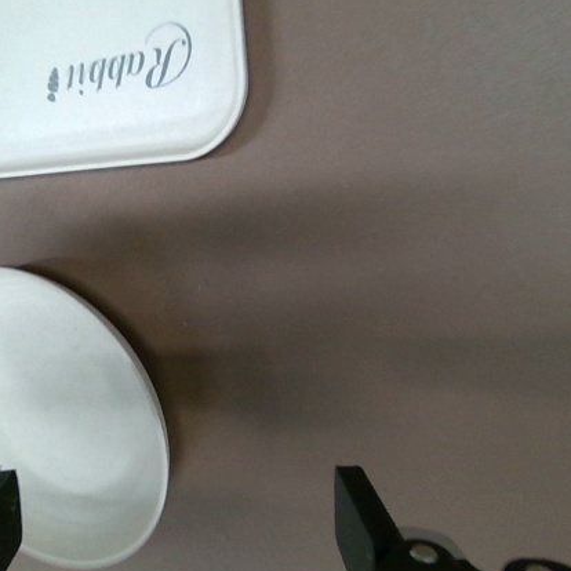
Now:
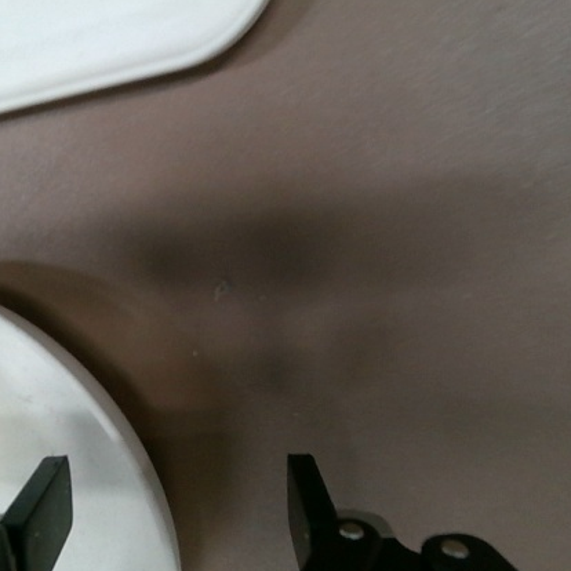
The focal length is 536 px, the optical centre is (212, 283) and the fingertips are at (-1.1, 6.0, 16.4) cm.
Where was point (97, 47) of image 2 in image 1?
[135, 137]
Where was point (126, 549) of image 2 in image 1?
[135, 447]
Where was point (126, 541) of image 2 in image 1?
[136, 442]
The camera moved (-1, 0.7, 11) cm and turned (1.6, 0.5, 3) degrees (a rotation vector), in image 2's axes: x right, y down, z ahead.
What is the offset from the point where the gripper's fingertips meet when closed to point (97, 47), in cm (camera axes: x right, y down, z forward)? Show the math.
Same point in image 1: (135, 137)
Lens distortion: small
With the camera's turn undone = (135, 137) rotated by (-1.6, -0.5, -3) degrees = (124, 157)
Disparity in y = 157 - 47 = 110 px
Pixels from centre = 157 - 283 = -126 px
Depth = (focal length * move down - pixels from centre * move ahead) / disparity = (536 * 0.7 - (-126) * 11) / 110 = (375.2 - (-1386)) / 110 = 1761.2 / 110 = 16.0 cm
Right of the camera = (x - centre x) * depth / focal length = (97 - 212) * 16.0 / 536 = -3.4 cm
Down from the camera = (y - centre y) * depth / focal length = (47 - 283) * 16.0 / 536 = -7.0 cm
From the fingertips = (right, down, depth) - fingertips = (-3.4, -7.0, 16.0) - (-1.1, 6.0, 16.4) = (-2.3, -13.0, -0.4) cm
Between the fingers? no
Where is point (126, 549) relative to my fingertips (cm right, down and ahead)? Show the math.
Same point in image 1: (135, 447)
Lens distortion: small
With the camera's turn undone = (135, 447) rotated by (-1.6, -0.5, -3) degrees = (139, 468)
Disparity in y = 468 - 549 = -81 px
Pixels from centre = 468 - 283 = 185 px
Depth = (focal length * move down - pixels from centre * move ahead) / disparity = (536 * 0.7 - 185 * 11) / (-81) = (375.2 - 2035) / (-81) = -1659.8 / (-81) = 20.5 cm
Right of the camera = (x - centre x) * depth / focal length = (126 - 212) * 20.5 / 536 = -3.3 cm
Down from the camera = (y - centre y) * depth / focal length = (549 - 283) * 20.5 / 536 = 10.2 cm
From the fingertips = (right, down, depth) - fingertips = (-3.3, 10.2, 20.5) - (-1.1, 6.0, 16.4) = (-2.2, 4.2, 4.1) cm
Between the fingers? no
